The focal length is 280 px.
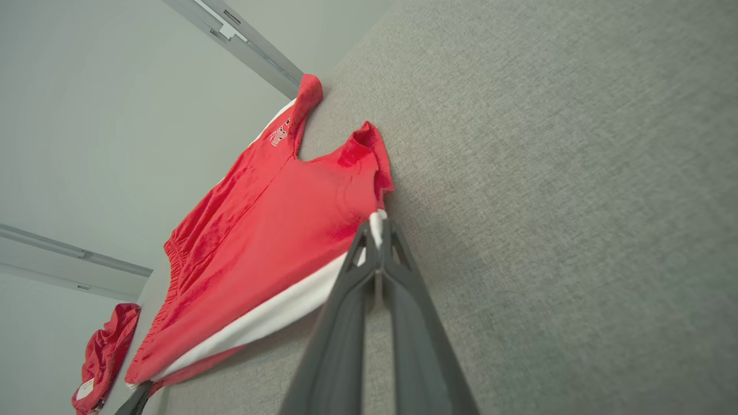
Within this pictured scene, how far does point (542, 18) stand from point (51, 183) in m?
1.195

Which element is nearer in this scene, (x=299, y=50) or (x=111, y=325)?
(x=111, y=325)

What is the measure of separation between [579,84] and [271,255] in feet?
0.677

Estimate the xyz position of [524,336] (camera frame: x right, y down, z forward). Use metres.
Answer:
(0.061, 0.050, 0.109)

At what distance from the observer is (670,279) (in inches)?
3.48

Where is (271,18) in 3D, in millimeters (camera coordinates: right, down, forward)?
(-205, -398, 591)

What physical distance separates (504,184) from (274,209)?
0.176m

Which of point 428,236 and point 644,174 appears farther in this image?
point 428,236

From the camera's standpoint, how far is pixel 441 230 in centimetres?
14.7

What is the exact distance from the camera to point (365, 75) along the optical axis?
0.283 metres

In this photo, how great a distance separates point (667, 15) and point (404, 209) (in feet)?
0.496

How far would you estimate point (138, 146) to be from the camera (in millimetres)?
745

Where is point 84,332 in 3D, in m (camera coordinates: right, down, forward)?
(-1.018, 0.454, 0.963)

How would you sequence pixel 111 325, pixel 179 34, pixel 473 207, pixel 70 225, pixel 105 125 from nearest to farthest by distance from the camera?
pixel 473 207, pixel 111 325, pixel 179 34, pixel 105 125, pixel 70 225

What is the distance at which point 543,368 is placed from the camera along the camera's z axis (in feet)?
0.335

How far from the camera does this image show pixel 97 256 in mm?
1012

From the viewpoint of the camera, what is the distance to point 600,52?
131 mm

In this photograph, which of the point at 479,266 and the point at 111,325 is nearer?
the point at 479,266

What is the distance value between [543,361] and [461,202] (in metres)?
0.075

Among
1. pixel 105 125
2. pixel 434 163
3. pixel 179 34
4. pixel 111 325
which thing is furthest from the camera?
pixel 105 125

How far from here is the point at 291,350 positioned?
0.600 feet

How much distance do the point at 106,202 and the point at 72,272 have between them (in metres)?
0.382

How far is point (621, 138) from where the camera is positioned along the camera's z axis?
111 millimetres
